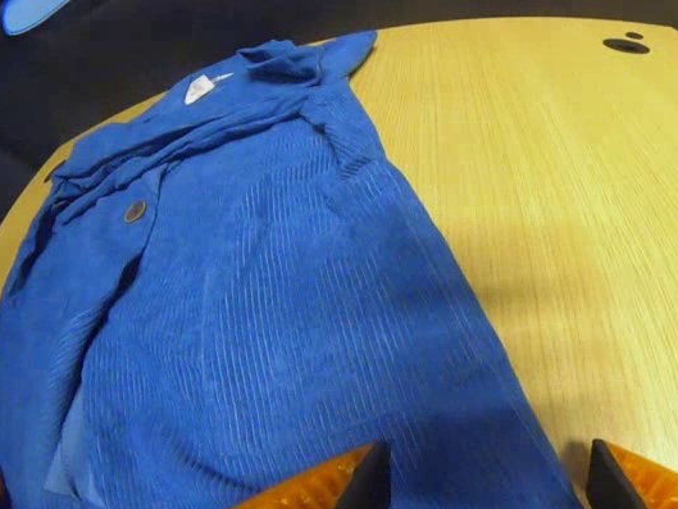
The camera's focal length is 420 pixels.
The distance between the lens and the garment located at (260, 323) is 191 mm.
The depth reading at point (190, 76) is 554 mm.
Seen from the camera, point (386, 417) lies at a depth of 142 mm.
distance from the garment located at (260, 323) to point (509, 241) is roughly 127 mm
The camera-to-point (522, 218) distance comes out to 192 mm.
